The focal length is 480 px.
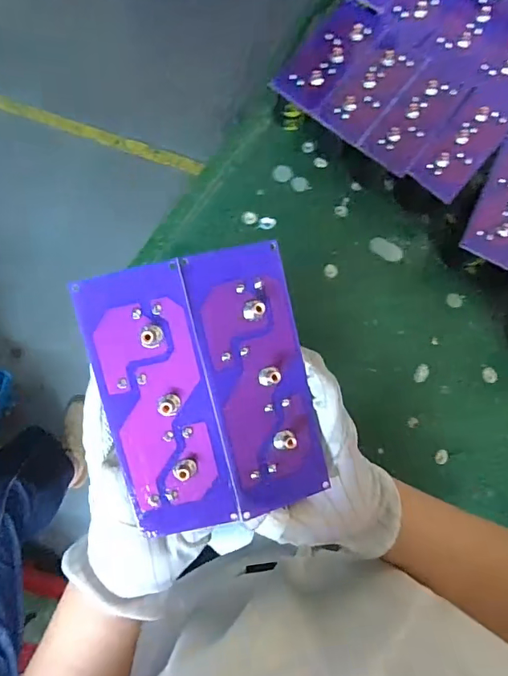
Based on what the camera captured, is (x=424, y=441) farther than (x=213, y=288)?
Yes

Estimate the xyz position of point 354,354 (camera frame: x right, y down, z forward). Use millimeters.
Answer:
(105, 19, 496)

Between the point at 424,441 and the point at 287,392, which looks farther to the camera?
the point at 424,441

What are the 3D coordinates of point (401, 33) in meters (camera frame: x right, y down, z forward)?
(0.158, -0.323, 0.536)

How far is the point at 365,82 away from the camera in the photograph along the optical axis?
51.0 cm

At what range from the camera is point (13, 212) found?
1.763m

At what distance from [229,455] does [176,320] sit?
0.240ft

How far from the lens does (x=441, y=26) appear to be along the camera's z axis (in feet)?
1.766

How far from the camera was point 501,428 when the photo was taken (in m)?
0.483

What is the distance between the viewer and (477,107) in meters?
0.514

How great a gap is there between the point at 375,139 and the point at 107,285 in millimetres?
373

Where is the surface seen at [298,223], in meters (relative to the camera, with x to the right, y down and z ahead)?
(0.047, -0.122, 0.523)

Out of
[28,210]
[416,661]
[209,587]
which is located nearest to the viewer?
[416,661]

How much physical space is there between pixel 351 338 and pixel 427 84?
0.896 feet

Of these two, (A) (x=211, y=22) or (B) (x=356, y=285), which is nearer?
(B) (x=356, y=285)

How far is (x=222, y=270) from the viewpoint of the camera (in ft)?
0.795

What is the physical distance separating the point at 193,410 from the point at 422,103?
1.442ft

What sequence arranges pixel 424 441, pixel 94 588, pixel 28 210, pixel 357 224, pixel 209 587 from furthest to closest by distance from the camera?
1. pixel 28 210
2. pixel 357 224
3. pixel 424 441
4. pixel 209 587
5. pixel 94 588

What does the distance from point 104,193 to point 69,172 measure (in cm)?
13.4

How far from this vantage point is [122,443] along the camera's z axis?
24.0 centimetres

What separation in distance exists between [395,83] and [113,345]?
0.442 meters

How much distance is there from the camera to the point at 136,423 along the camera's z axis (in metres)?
0.239

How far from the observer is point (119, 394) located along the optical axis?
0.238m
